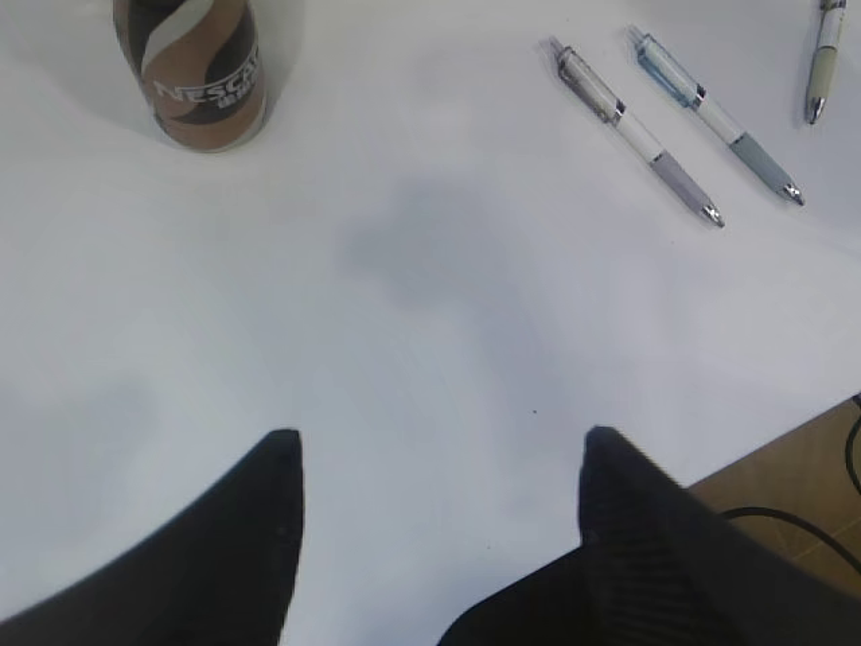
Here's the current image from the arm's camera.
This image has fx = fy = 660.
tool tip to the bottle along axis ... 0.182m
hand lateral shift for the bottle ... left 0.098m
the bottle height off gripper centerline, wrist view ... up 0.070m
